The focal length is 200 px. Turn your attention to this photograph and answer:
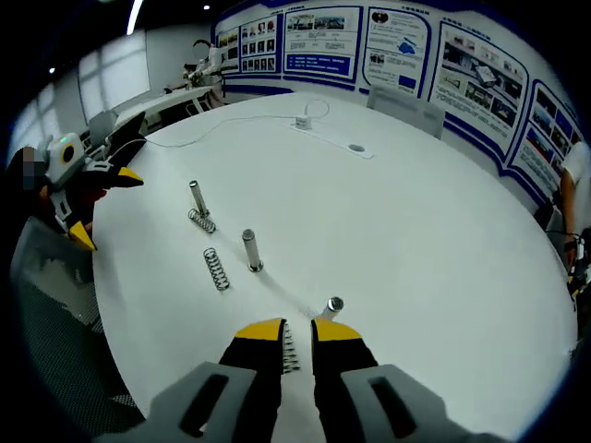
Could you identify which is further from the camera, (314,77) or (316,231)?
(314,77)

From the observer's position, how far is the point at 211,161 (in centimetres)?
36.4

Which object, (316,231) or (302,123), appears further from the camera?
(302,123)

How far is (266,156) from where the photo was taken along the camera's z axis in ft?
1.238

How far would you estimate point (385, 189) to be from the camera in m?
0.327

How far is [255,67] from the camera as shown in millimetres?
2425

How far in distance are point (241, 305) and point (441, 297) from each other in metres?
0.241

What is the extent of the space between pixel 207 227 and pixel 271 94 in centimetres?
327.6

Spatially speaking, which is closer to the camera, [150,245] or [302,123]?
[150,245]

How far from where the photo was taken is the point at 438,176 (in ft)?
1.309

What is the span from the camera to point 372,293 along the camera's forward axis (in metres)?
0.195

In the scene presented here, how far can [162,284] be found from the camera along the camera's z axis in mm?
182

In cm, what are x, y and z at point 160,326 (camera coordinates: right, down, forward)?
(-14.9, 10.5, 14.9)

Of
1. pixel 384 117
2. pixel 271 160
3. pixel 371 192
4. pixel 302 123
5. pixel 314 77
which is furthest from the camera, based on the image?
pixel 314 77

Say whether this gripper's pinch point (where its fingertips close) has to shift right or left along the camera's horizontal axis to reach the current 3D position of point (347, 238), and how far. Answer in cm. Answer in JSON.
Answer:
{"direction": "right", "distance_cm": 5.8}

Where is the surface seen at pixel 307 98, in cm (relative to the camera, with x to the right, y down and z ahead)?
(4.0, -67.5, 84.9)

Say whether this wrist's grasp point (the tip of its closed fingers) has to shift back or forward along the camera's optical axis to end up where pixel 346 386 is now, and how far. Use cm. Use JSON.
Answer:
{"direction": "back", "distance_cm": 7.8}

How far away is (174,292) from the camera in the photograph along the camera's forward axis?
178 millimetres

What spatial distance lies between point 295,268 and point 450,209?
0.341m

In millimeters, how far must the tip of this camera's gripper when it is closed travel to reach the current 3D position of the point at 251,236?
82

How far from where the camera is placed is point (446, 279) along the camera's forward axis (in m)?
0.206

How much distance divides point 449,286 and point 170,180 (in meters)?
0.507

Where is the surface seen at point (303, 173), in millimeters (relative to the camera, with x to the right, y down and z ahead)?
(7, -99, 341)

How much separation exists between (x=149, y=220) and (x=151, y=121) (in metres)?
3.997

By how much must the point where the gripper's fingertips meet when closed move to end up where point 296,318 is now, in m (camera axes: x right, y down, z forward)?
(-0.006, 0.027, 0.049)

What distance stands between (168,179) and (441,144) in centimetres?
98.1

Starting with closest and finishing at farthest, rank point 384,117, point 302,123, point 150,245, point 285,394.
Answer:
point 285,394
point 150,245
point 302,123
point 384,117
